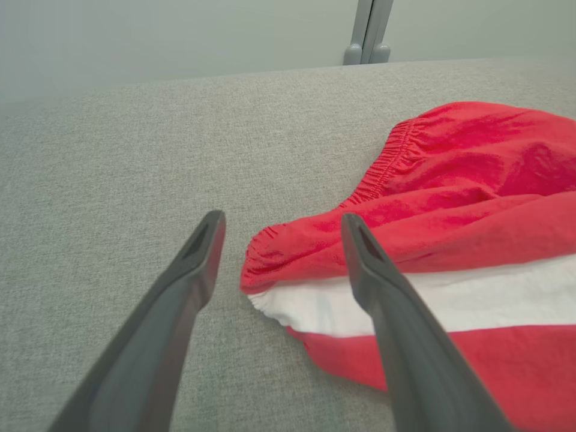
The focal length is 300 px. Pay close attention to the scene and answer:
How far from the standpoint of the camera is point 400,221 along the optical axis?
14.6 centimetres

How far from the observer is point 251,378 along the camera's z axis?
0.148 meters

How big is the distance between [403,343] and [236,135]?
0.714ft

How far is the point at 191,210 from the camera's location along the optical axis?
20.1 centimetres

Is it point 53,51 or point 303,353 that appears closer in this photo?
point 303,353

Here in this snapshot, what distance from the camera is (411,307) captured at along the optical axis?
7.1 cm

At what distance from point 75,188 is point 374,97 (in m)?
0.276

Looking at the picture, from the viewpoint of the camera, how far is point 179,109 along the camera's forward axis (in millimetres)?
270

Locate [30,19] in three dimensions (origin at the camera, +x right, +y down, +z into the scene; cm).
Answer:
(-47.4, -36.2, 48.0)

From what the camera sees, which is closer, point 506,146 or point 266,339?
point 266,339

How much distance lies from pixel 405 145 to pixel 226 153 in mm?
135

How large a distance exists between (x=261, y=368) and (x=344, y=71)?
0.314 metres

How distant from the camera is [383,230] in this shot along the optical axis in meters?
0.141

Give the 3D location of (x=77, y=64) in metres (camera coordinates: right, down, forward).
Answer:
(-0.434, -0.313, 0.560)

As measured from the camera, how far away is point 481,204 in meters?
0.152

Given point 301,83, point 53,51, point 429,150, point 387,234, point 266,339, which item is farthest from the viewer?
point 53,51

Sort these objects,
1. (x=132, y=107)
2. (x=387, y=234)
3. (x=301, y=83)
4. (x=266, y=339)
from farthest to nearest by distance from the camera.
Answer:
1. (x=301, y=83)
2. (x=132, y=107)
3. (x=266, y=339)
4. (x=387, y=234)

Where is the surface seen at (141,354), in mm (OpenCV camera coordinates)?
(-30, 28, 58)

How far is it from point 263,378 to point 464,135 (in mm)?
200

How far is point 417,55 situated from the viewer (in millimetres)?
678

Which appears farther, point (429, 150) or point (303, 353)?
point (429, 150)

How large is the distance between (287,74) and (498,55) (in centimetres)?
67.4

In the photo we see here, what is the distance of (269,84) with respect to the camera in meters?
0.305
